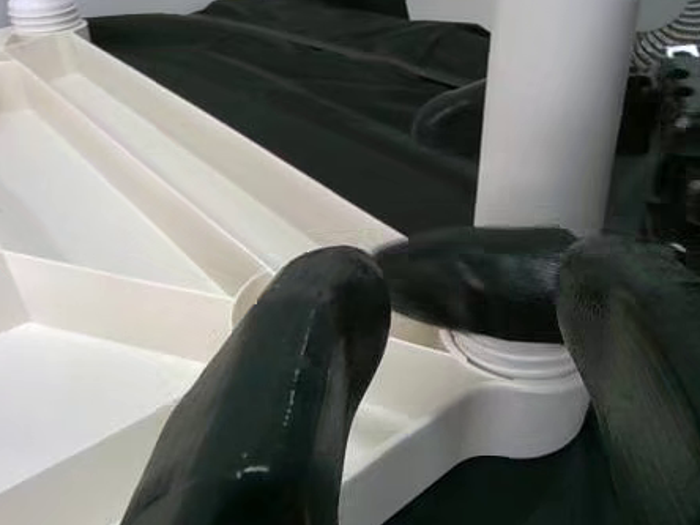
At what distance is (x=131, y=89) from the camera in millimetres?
398

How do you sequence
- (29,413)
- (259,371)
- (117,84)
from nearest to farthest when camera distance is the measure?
(259,371) → (29,413) → (117,84)

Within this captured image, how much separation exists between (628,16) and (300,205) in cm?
17.0

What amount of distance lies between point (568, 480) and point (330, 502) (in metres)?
0.158

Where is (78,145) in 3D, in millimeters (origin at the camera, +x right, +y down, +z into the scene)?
(-149, -65, 365)

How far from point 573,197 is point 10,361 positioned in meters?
0.206

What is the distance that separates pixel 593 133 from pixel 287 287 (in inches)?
4.75

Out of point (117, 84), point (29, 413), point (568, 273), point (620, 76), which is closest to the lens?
point (568, 273)

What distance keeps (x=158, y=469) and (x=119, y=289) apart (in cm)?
19.1

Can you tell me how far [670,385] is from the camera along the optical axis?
0.205 feet

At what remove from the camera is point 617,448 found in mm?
77

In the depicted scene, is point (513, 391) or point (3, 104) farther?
point (3, 104)

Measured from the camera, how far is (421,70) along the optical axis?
50.2 centimetres

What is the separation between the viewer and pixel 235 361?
68 millimetres

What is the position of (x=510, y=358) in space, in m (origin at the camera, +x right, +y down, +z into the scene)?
(0.048, 0.028, 0.188)

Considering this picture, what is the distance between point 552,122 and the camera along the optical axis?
0.551ft

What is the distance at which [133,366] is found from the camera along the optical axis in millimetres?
241

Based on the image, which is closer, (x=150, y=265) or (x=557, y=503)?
(x=557, y=503)

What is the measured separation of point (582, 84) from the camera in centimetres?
16.2

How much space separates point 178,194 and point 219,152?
46 millimetres

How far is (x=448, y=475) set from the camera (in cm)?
20.7

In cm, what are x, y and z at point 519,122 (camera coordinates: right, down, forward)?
(4.7, -3.9, 17.3)

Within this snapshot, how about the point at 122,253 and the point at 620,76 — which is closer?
the point at 620,76
